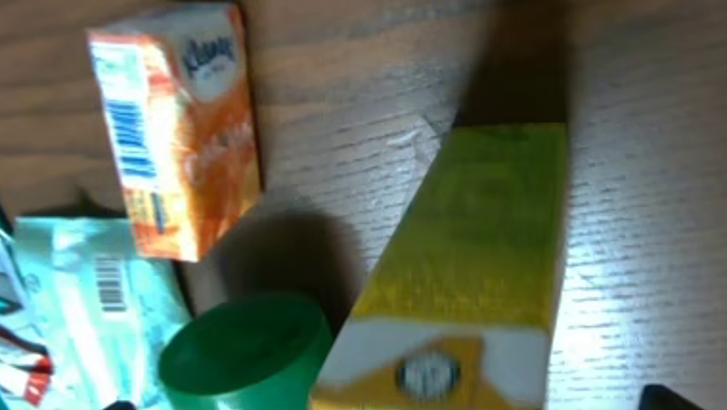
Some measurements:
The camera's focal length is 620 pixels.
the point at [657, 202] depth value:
8 inches.
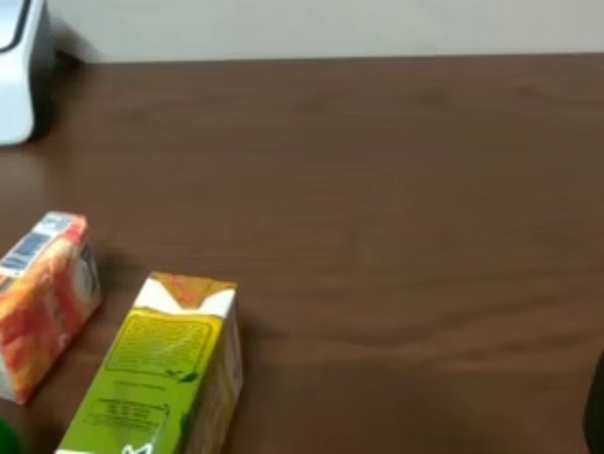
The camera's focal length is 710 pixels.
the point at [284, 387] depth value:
12 inches.
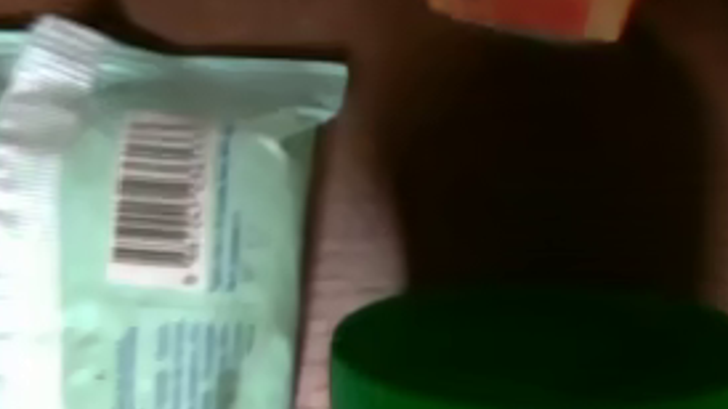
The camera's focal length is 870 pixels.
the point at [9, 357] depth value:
6 inches.
